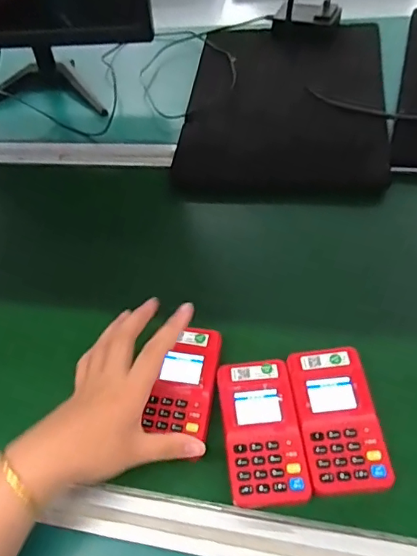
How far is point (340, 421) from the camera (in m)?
0.40
